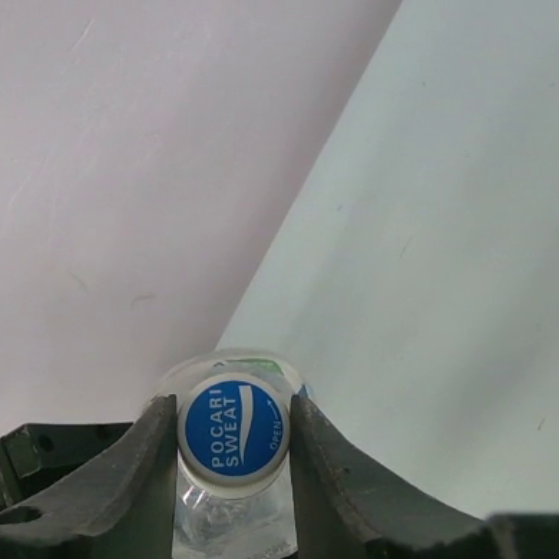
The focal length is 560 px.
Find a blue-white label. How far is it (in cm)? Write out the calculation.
Location: (235, 422)
Endpoints: (190, 406), (279, 450)
Apparent size = √((279 − 190)² + (450 − 406)²) = 99 px
Physical size ≈ 2.3 cm
Distance from the camera = focal length × physical size / apparent size = 560 × 2.3 / 99 = 13.0 cm
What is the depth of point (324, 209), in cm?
73.0
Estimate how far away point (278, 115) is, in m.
0.793
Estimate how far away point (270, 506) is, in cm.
16.3
